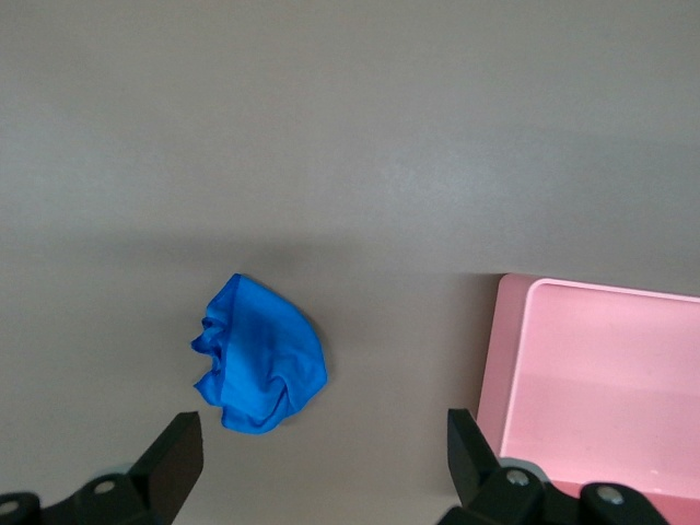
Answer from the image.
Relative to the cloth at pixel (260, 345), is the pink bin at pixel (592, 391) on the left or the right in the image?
Right

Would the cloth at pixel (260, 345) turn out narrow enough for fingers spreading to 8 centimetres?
No

